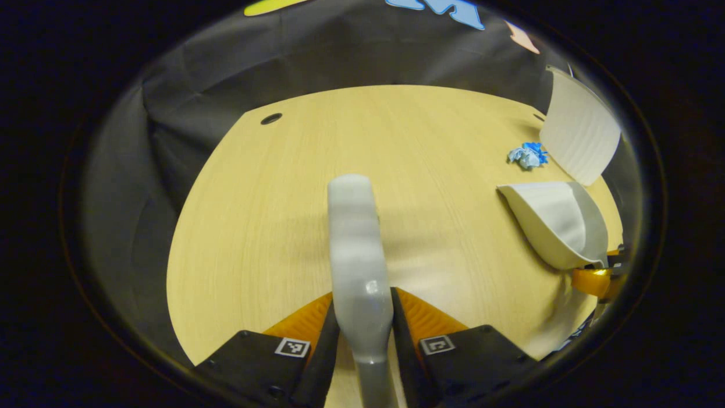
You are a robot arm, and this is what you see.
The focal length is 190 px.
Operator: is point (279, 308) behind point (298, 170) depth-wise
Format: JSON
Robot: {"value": false}
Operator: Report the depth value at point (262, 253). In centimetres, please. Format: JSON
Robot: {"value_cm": 15.5}
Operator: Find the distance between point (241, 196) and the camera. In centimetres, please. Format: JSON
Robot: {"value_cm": 20.0}
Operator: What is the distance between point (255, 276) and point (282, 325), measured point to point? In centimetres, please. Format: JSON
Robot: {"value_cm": 9.1}
